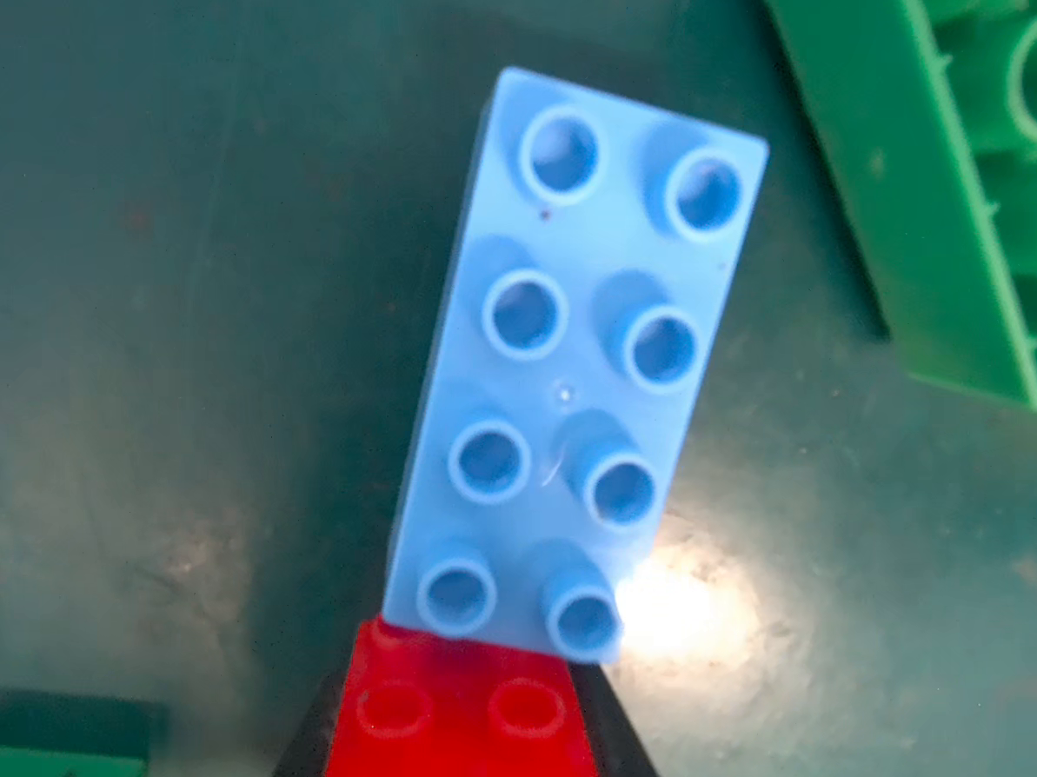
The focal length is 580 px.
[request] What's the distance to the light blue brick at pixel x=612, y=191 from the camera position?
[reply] Roughly 0.064 metres.
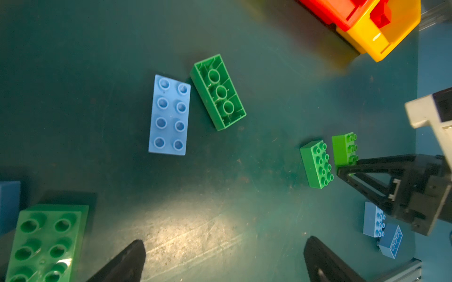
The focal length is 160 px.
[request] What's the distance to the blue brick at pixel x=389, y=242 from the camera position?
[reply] Roughly 0.344 metres.
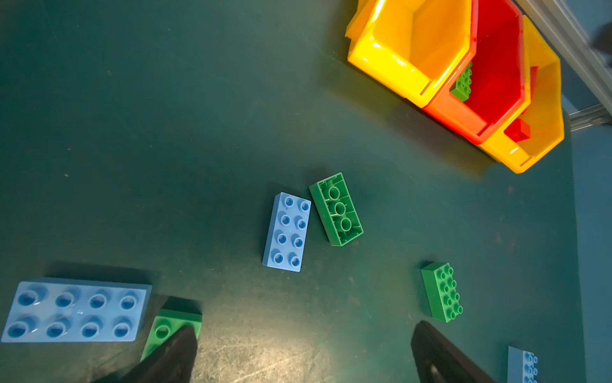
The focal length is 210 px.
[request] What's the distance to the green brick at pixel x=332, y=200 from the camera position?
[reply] Roughly 0.218 metres.
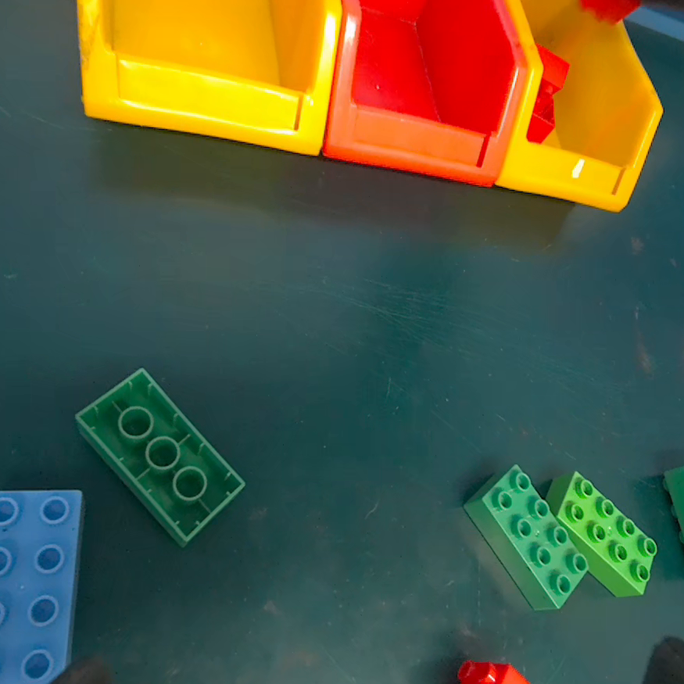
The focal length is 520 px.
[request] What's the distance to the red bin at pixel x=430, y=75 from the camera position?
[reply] Roughly 0.387 metres.
